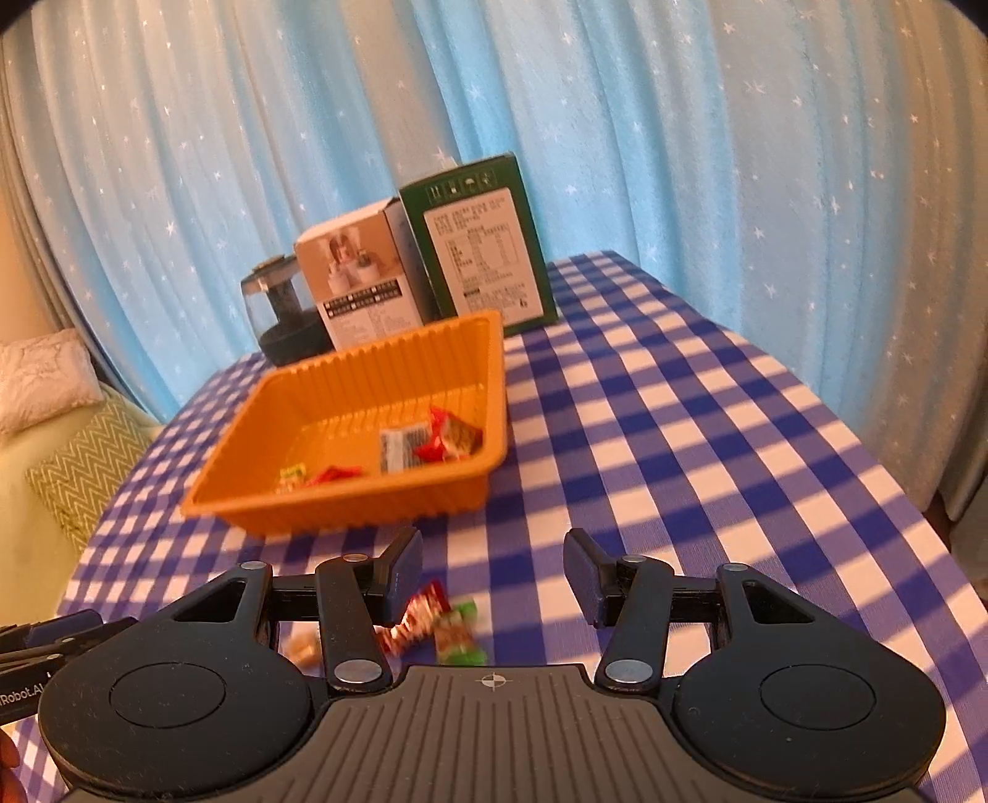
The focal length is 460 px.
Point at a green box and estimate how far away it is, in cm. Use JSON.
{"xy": [471, 221], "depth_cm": 45.5}
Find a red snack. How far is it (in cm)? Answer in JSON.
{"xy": [454, 438], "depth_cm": 35.0}
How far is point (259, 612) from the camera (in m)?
0.069
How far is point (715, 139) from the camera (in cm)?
59.3
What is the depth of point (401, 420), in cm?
44.6
